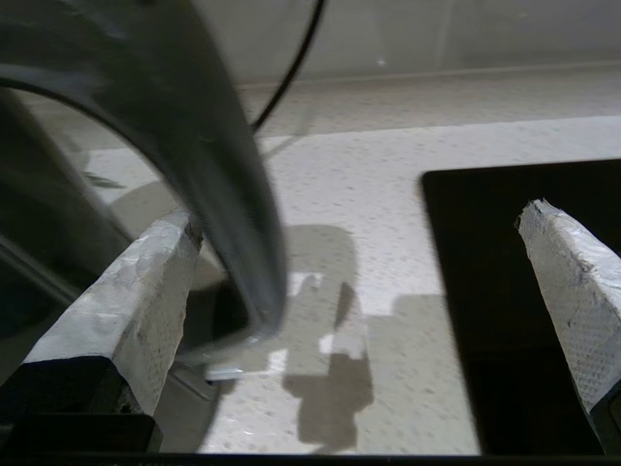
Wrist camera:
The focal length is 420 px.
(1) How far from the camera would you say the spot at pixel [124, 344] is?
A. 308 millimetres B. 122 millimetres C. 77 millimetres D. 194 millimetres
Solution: C.
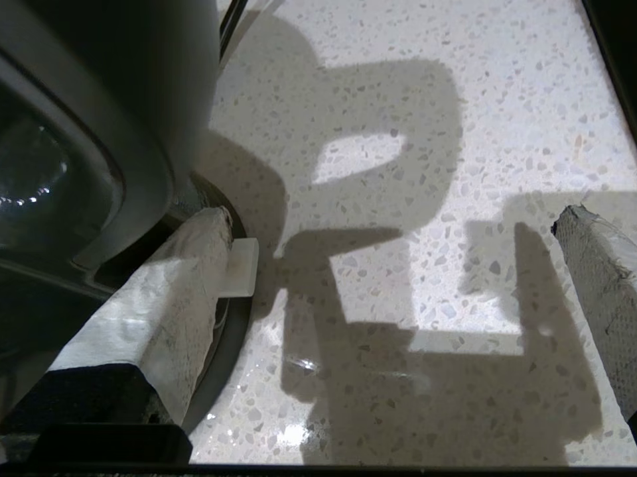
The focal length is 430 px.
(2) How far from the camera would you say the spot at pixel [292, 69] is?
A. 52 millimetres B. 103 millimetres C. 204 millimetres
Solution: C.
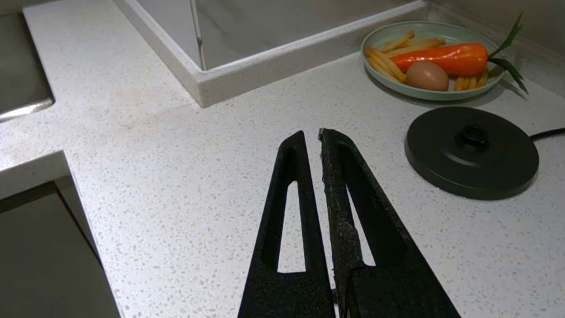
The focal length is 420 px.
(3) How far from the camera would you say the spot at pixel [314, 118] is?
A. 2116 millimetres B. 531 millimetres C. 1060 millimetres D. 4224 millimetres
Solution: B.
